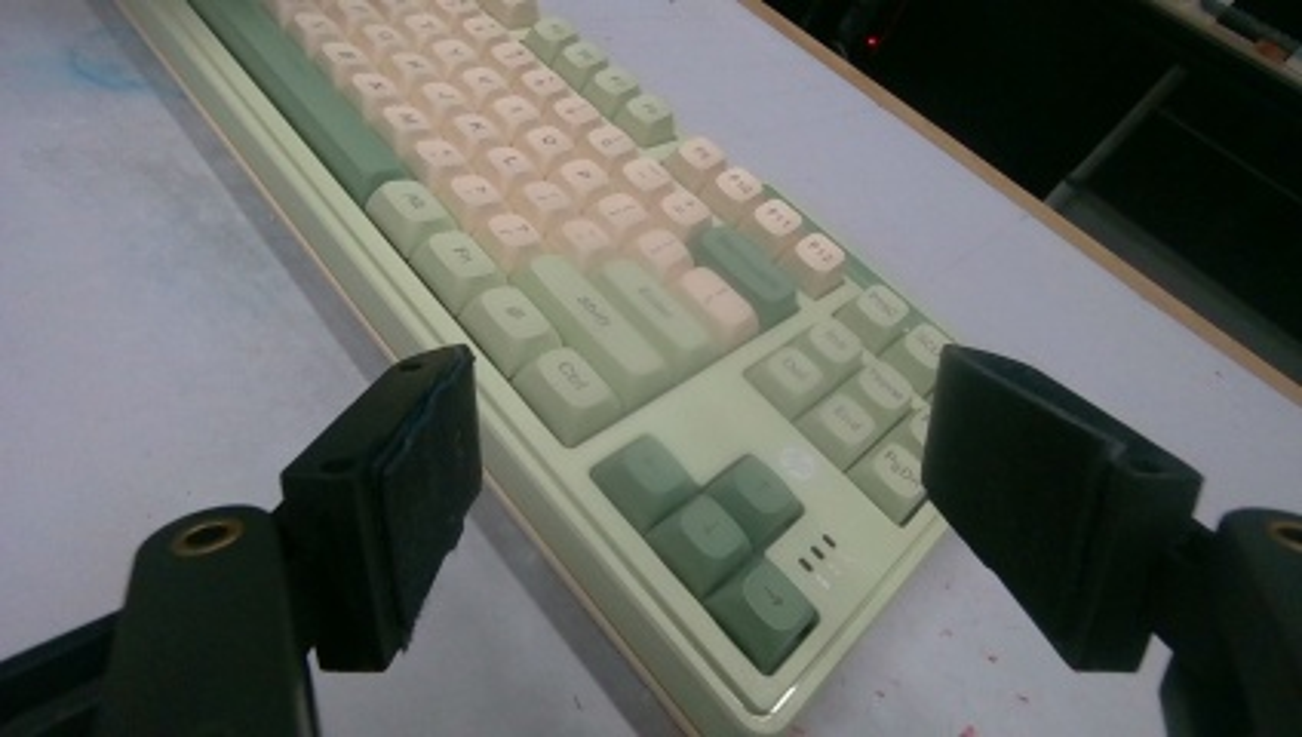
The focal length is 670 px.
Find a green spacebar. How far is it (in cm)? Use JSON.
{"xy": [327, 121], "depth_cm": 19.5}
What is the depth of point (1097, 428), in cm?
7.2
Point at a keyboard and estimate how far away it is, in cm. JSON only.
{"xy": [538, 228], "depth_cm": 19.7}
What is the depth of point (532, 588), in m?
0.15
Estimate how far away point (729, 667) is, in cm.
13.3
